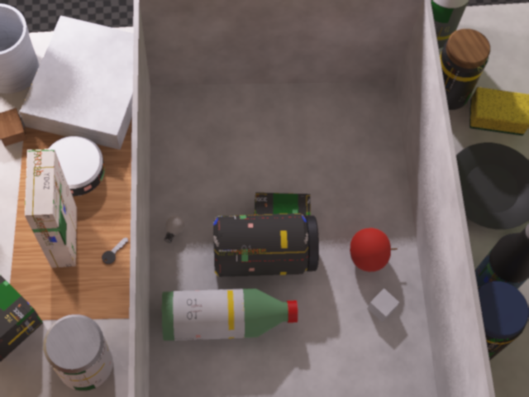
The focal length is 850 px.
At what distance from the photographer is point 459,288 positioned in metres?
1.037

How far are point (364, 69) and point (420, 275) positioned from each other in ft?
1.092

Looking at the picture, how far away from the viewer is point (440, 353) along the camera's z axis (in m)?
1.131

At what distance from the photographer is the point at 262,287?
1.202 m

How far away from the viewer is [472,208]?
1.264 metres

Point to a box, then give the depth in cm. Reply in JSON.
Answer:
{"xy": [83, 83], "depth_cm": 127.8}

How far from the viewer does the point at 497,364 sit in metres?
1.176

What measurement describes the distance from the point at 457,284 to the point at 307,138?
0.370m

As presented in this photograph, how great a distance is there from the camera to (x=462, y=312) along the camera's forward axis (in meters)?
1.026

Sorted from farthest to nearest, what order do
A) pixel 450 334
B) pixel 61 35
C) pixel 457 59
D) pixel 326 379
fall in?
1. pixel 61 35
2. pixel 457 59
3. pixel 326 379
4. pixel 450 334

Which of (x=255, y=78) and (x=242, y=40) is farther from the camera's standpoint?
(x=255, y=78)

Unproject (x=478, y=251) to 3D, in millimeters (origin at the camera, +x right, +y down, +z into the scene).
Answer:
(313, 78, 1245)

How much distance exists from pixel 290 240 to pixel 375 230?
12.9cm

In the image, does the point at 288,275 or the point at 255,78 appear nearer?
the point at 288,275

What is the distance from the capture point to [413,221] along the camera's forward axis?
125.7 cm

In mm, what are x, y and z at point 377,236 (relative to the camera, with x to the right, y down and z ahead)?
(156, 52, 1179)

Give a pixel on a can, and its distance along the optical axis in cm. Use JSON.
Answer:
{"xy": [78, 352], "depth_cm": 104.3}

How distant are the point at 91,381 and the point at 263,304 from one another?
243 mm

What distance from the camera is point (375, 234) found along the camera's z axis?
1181 millimetres
